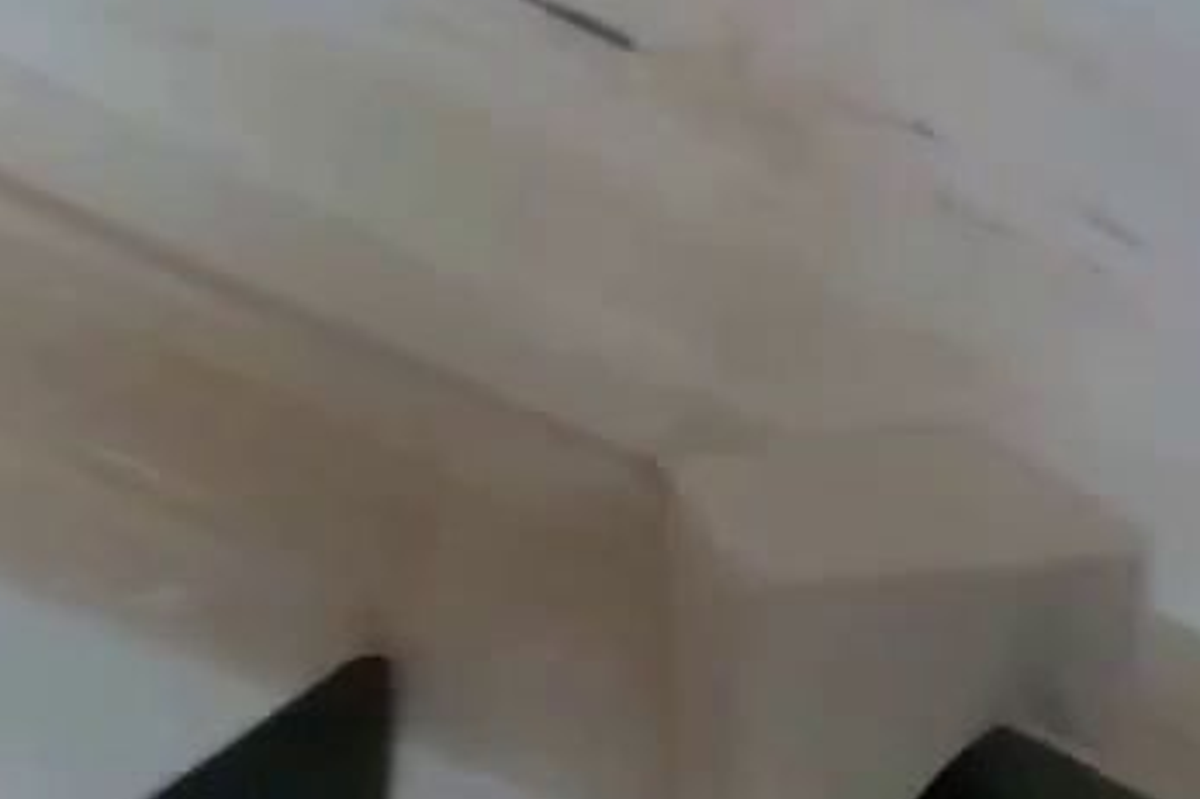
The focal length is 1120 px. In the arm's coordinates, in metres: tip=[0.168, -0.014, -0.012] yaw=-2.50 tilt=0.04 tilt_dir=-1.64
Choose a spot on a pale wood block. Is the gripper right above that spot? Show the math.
Pale wood block: pixel (876, 690)
Going straight down, the gripper lands at: (613, 677)
Error right in the picture: about 0.014 m
Error up in the picture: about 0.016 m
Picture right, in the arm's axes = (cos(yaw), sin(yaw)) = (cos(-2.50), sin(-2.50)) = (-0.801, -0.598)
Picture up, in the arm's axes = (-sin(yaw), cos(yaw)) = (0.598, -0.801)
Move = error right * picture right + error up * picture up = 0.014 * (-0.801, -0.598) + 0.016 * (0.598, -0.801) = (-0.002, -0.021) m
Goal = tip + move = (0.168, -0.014) + (-0.002, -0.021) = (0.166, -0.035) m
Length of the move = sqrt((-0.002)^2 + (-0.021)^2) = 0.021 m
Lined up (within 0.02 m)? 0.021 >= 0.02, so no
